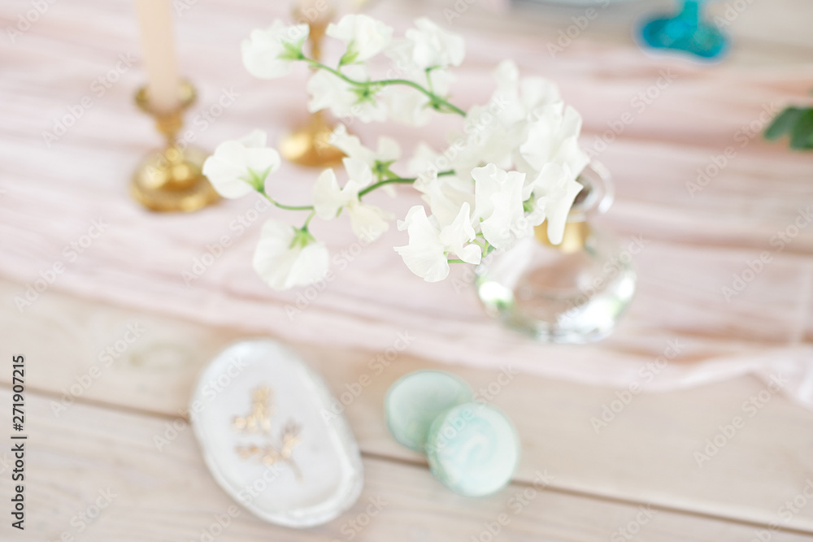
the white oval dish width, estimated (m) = 0.081
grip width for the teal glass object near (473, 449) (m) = 0.052
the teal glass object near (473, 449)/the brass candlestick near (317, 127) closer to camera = teal glass object
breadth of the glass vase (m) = 0.077
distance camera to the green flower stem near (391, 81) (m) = 0.543
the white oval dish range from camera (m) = 0.629
